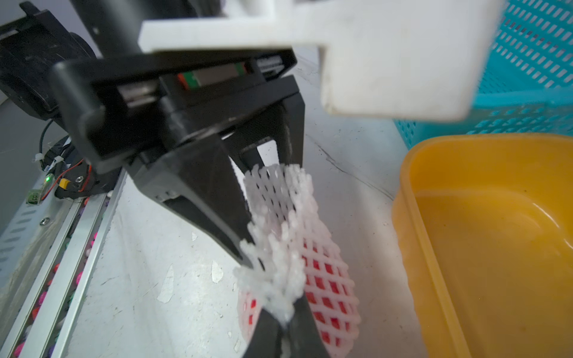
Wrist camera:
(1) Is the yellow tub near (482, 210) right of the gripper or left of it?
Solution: right
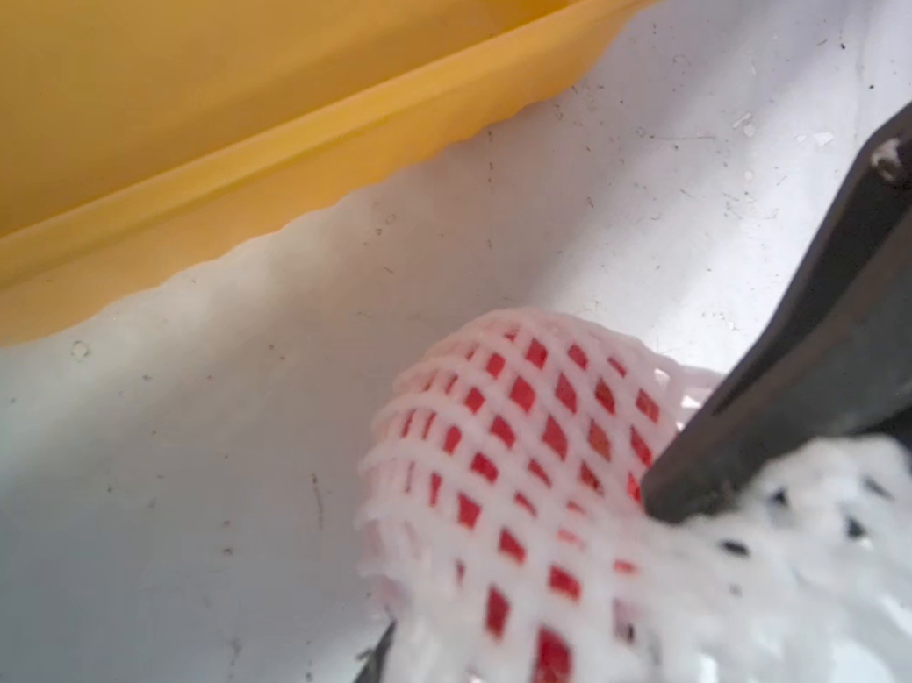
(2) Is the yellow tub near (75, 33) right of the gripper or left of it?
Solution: left
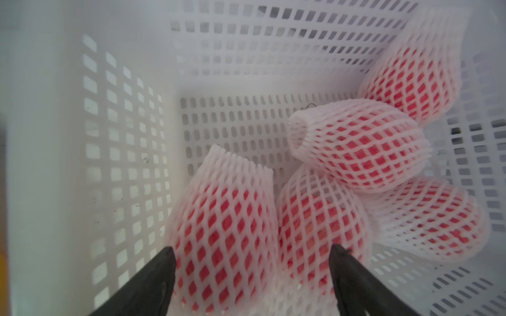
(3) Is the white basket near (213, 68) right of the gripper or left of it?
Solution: left
